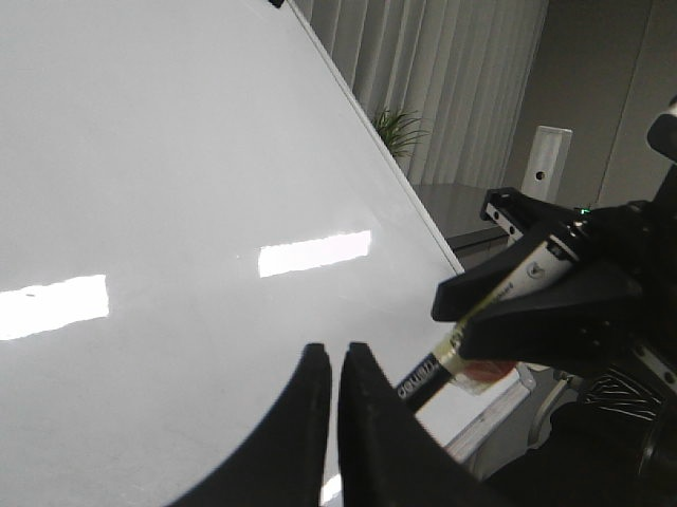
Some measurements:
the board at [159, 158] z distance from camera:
40.7 cm
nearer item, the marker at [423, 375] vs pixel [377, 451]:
pixel [377, 451]
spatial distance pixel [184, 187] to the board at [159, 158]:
2.9 cm
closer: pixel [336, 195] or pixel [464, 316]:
pixel [464, 316]
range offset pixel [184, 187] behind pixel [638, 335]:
18.4 cm
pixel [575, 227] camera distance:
25.2 cm
